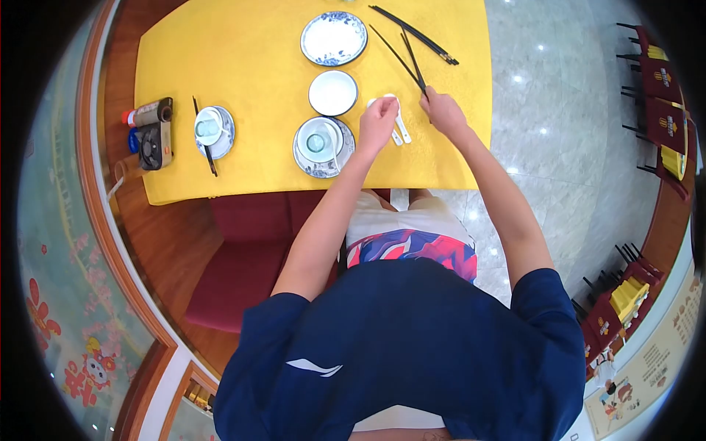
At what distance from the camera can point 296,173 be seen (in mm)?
594

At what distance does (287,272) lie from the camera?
352 millimetres

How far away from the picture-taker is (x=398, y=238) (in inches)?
21.10

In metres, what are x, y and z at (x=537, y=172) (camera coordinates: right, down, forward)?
(1.241, -0.386, 1.247)

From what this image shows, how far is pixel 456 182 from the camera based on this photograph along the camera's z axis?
0.58 metres

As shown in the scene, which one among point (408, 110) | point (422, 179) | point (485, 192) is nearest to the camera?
point (485, 192)

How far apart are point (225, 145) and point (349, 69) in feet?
1.32

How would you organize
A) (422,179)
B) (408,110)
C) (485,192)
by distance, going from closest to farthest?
1. (485,192)
2. (408,110)
3. (422,179)

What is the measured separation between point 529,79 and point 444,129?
133.4cm

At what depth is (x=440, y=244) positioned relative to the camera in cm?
50.5

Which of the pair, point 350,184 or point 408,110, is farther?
point 408,110

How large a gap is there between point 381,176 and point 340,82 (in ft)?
0.88

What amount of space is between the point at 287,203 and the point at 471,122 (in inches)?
32.62

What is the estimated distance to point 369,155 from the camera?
400 millimetres

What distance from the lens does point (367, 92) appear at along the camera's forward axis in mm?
494

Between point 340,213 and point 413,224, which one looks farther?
point 413,224

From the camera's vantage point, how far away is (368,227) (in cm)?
62.9

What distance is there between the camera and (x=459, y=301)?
259mm

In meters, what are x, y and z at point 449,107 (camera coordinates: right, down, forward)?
(0.174, -0.243, 0.398)

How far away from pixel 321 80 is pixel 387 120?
0.20 meters

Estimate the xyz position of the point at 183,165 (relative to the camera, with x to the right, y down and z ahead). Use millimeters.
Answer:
(-614, -203, 559)

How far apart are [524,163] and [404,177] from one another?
3.969 feet

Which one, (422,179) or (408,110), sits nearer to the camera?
(408,110)
